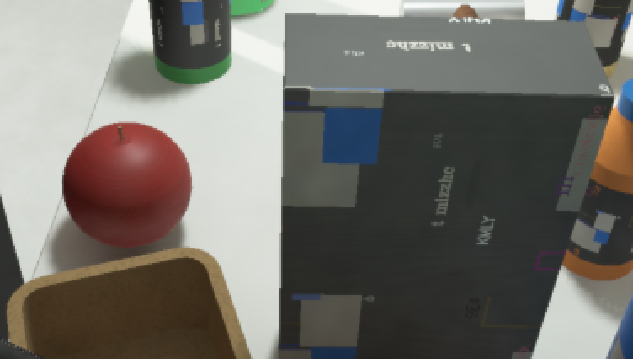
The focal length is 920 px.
Roughly how much farther back than the box at 428,198 is point 159,10? (in cm) Roughly is fine. Answer: Approximately 30 cm.
What distance is point 359,164 from the camera at? (in cm) Roughly is fine. Answer: That's 41 cm.
Judging from the image, how far is point 536,310 from the box at 428,198? (in cm) Roughly is fine. Answer: Roughly 10 cm in a straight line.
How far off is point 536,310 from whoever took this picture? (in cm) Roughly is fine. Answer: Looks like 48 cm.
How much extra depth does point 44,203 have over point 426,324? (in cm) Roughly is fine. Answer: Around 112 cm, I think.
Estimate the camera's range to point 196,299. (in cm) Roughly is fine. Answer: The depth is 55 cm.
please estimate depth for point 108,192
(in cm) Roughly is fine. Answer: I'd say 57 cm.
